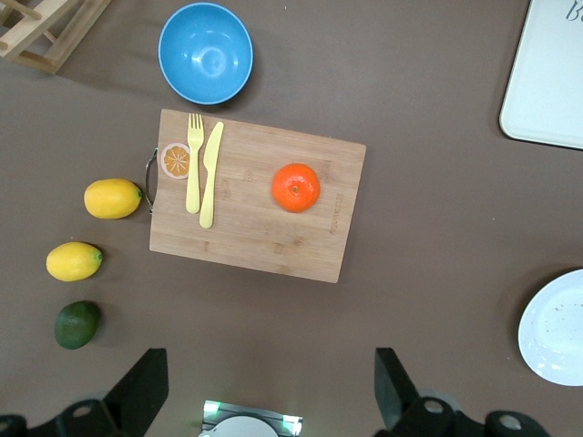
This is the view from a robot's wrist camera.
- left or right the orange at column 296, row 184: right
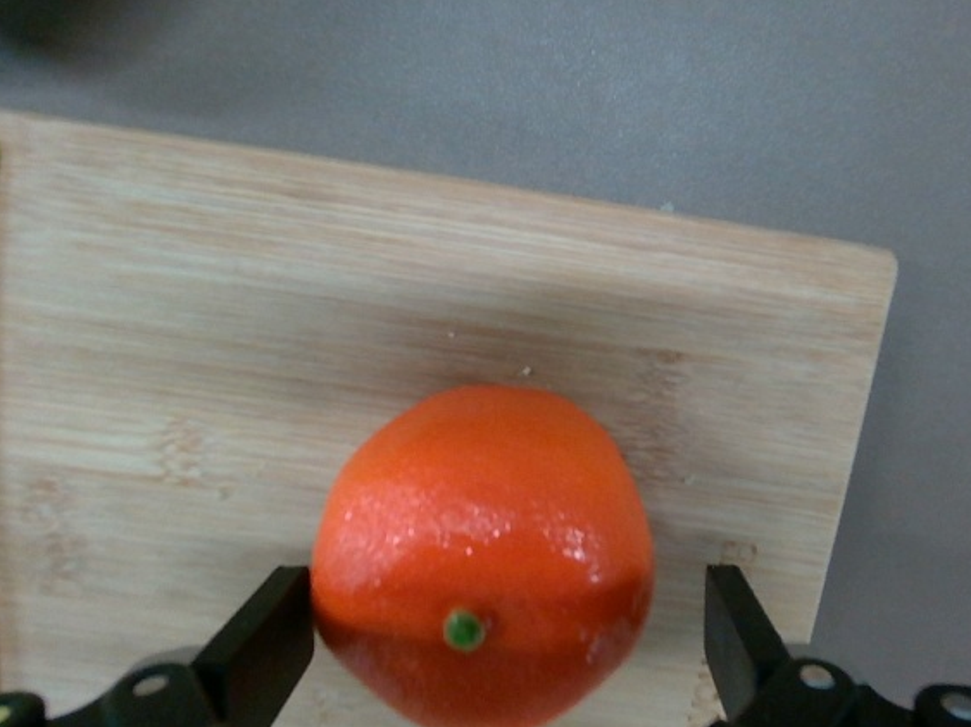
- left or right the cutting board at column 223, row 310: left
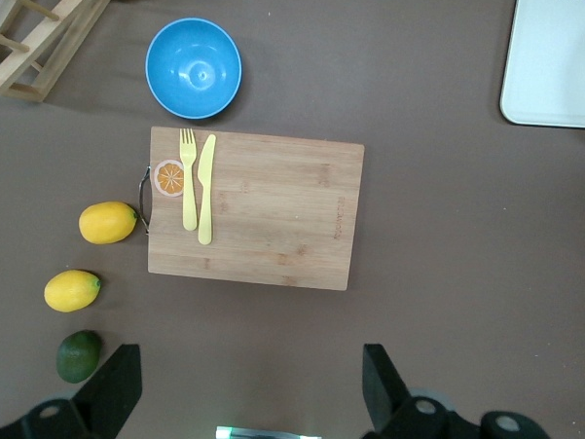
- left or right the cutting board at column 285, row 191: right
